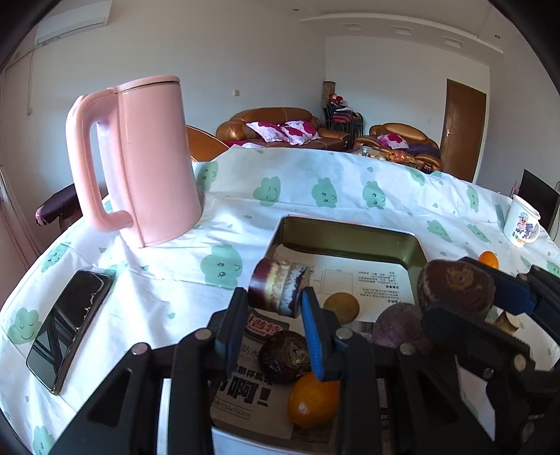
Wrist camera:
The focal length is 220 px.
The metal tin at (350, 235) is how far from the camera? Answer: 0.215 m.
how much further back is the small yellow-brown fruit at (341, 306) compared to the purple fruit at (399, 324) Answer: 0.041 m.
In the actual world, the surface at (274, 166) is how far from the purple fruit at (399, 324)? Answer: 0.316 m.
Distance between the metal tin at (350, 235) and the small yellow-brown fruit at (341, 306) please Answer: 0.087 m.
